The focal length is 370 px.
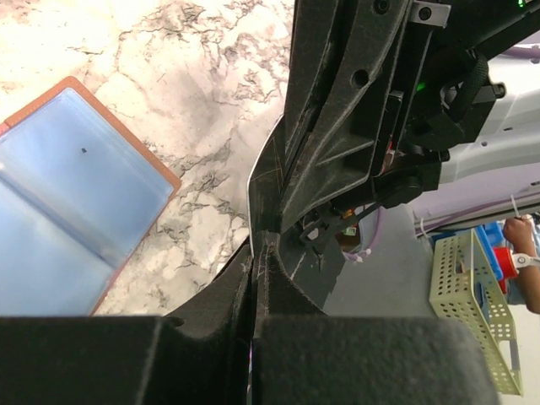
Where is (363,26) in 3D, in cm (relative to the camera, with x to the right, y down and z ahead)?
(4.4, -8.3, 17.1)

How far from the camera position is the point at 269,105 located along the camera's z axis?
0.439 meters

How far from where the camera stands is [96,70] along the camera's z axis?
0.863 ft

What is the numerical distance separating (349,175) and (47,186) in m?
0.172

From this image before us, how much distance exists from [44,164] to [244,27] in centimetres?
31.6

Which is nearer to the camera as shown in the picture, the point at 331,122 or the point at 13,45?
the point at 331,122

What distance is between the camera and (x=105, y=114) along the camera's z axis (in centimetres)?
25.0

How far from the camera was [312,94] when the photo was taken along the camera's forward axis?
0.594 feet

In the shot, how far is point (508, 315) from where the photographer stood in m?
0.817

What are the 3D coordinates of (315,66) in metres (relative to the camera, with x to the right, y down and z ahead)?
(0.023, -0.067, 0.181)

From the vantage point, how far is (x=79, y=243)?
0.214m

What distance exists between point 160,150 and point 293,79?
144mm

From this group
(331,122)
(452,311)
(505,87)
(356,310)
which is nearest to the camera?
(331,122)

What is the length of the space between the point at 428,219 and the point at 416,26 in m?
0.644

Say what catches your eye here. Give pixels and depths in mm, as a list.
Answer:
- card holder (40, 211): 202 mm

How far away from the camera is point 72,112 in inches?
9.09

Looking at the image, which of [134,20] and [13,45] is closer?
[13,45]

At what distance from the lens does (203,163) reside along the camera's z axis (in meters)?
0.323
